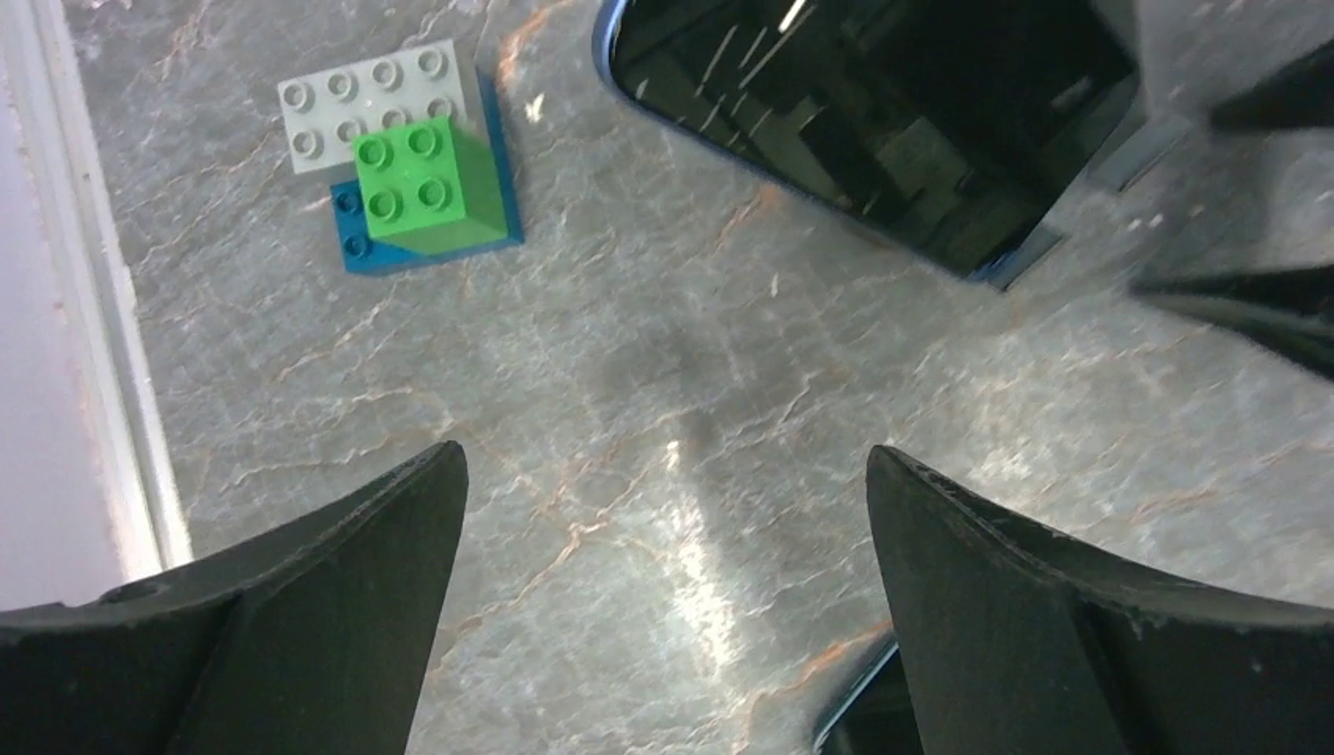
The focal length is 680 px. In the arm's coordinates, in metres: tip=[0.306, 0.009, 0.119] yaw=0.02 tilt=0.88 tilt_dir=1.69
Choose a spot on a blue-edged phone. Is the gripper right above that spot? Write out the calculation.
Blue-edged phone: at (928, 110)
Spot straight below the gripper: (707, 425)
Gap right in the image ≈ 0.062 m
Gap up in the image ≈ 0.082 m
Image right, in the arm's axes = (cos(yaw), sin(yaw)) = (cos(0.02), sin(0.02)) = (1.000, 0.020)
Image up, in the arm's axes = (-sin(yaw), cos(yaw)) = (-0.020, 1.000)
Move = gap right · image right + gap up · image up = 0.062 · (1.000, 0.020) + 0.082 · (-0.020, 1.000) = (0.060, 0.083) m
Goal = tip + move = (0.306, 0.009) + (0.060, 0.083) = (0.366, 0.092) m
Distance to move = √(0.060² + 0.083²) = 0.102 m
Lined up (within 0.02 m)? 0.102 ≥ 0.02, so no
